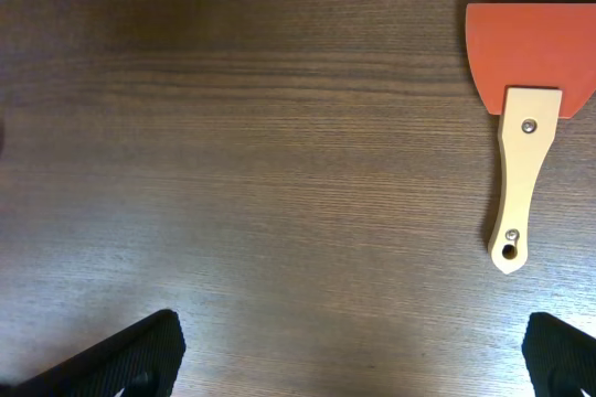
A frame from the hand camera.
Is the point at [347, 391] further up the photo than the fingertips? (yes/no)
No.
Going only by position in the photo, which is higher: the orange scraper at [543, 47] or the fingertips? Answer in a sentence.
The orange scraper at [543, 47] is higher in the photo.
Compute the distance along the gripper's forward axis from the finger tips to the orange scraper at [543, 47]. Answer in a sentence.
The gripper's remaining advance to be level with the orange scraper at [543, 47] is 182 millimeters.
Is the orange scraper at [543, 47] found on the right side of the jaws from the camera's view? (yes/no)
yes
